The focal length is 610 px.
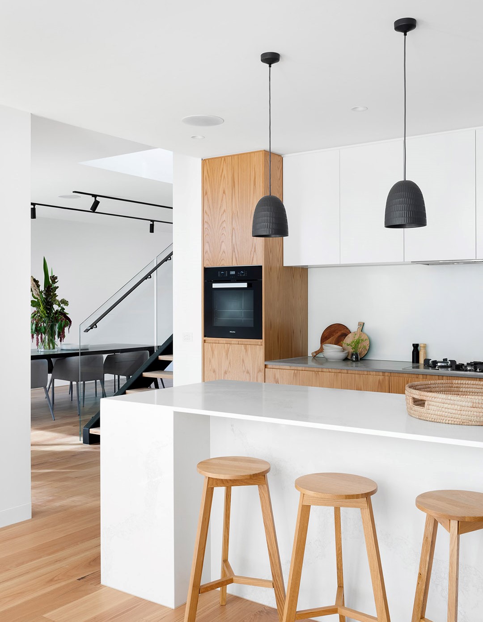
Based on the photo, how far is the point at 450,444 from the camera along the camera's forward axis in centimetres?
225

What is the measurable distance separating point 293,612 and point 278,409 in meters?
0.76

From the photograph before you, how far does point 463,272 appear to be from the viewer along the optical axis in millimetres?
4445

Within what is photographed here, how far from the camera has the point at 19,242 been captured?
3.73m

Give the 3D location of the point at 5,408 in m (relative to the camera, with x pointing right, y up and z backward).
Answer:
(-1.42, -0.58, -3.64)

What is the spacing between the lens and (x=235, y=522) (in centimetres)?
284

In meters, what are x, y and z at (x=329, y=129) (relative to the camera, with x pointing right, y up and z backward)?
(0.59, 1.23, -4.09)

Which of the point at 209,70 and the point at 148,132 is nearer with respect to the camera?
the point at 209,70

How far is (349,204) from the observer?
4512 millimetres

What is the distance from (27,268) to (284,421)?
2.23 meters

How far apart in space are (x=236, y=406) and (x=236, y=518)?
61cm

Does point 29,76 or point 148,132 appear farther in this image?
point 148,132

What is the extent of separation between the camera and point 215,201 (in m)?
4.88

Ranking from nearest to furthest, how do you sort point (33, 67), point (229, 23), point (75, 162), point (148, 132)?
point (229, 23)
point (33, 67)
point (148, 132)
point (75, 162)

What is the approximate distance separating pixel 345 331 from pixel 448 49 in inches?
101

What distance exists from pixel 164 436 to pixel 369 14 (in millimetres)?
1995

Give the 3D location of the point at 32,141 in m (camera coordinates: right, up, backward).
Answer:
(-1.65, 1.35, -4.79)

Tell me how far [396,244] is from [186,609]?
285 cm

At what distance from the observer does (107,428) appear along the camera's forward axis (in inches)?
114

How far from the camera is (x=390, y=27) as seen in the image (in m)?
2.59

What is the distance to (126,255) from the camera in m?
10.3

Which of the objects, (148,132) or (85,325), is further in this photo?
(85,325)

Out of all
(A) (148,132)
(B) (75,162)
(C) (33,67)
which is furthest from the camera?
(B) (75,162)
